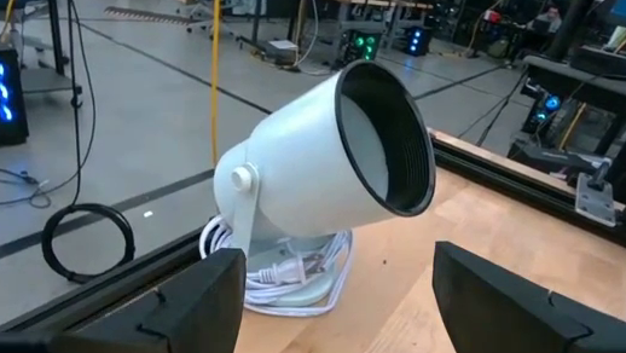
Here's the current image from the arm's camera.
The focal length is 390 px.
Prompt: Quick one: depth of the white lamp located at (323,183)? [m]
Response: Around 0.24 m.

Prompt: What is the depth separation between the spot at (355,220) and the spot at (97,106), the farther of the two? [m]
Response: Around 2.23 m.

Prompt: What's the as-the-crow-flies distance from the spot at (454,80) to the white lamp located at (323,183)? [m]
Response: Around 5.34 m.

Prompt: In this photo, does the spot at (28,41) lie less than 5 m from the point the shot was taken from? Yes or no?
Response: Yes.

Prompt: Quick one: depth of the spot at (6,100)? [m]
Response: Around 1.88 m.

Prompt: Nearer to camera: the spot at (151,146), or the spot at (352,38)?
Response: The spot at (151,146).

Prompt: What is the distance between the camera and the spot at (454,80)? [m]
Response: Around 5.11 m.

